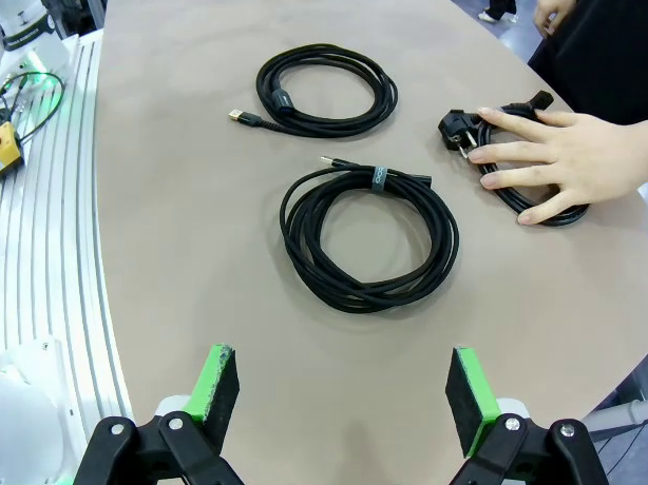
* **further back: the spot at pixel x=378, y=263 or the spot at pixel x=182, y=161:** the spot at pixel x=182, y=161
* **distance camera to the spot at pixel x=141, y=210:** 32.8cm
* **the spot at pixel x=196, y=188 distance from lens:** 34.1cm
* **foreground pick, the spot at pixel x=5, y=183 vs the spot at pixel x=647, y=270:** the spot at pixel x=647, y=270
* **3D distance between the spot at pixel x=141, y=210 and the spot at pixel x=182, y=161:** 6.5cm
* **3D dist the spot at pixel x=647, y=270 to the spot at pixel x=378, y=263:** 31.7cm
